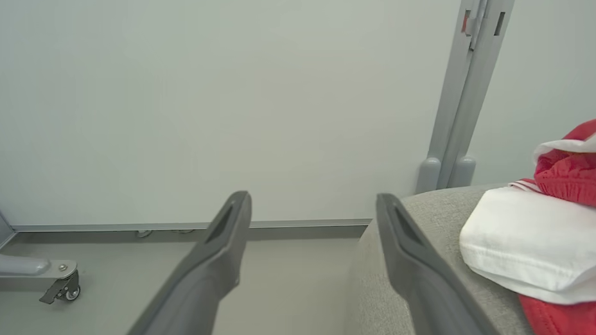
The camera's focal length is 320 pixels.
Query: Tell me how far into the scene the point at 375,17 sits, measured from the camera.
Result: It's roughly 19.2 inches from the lens.
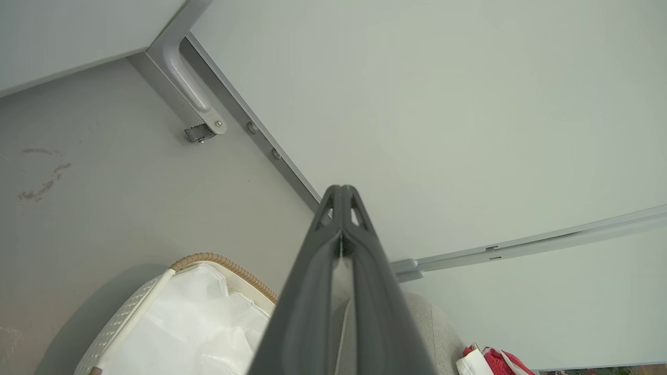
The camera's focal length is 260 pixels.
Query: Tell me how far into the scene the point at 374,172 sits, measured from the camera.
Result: It's roughly 27.7 inches from the lens.
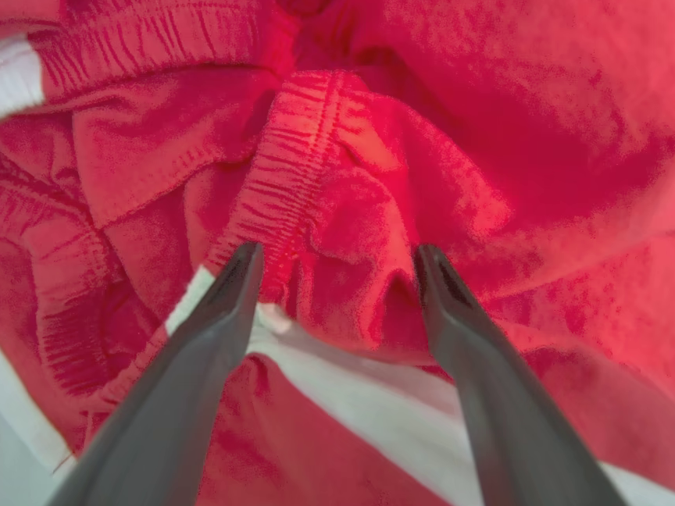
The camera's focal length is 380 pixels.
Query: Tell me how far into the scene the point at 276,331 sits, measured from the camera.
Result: It's roughly 4.1 inches from the lens.
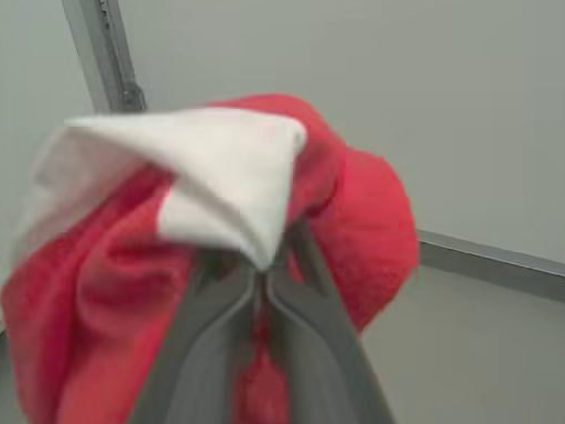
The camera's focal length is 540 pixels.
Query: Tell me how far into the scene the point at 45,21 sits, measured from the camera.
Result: It's roughly 23.9 inches from the lens.
